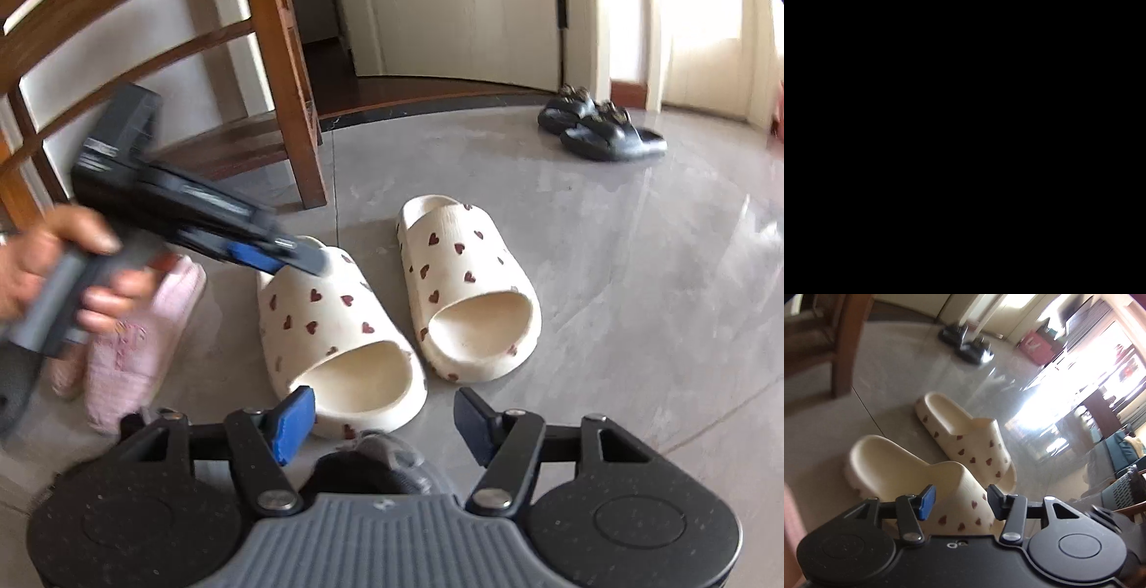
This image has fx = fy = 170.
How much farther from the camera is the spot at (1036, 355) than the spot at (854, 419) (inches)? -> Roughly 51.7 in
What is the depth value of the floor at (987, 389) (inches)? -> Roughly 21.2 in
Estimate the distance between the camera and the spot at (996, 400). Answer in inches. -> Roughly 20.7 in
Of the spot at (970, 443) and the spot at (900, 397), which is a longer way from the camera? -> The spot at (900, 397)
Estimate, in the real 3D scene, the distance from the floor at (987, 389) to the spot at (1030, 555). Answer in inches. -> Roughly 21.5 in
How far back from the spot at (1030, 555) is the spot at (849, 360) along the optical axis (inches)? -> Roughly 6.2 in
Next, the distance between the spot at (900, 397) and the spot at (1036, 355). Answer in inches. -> Roughly 71.0 in
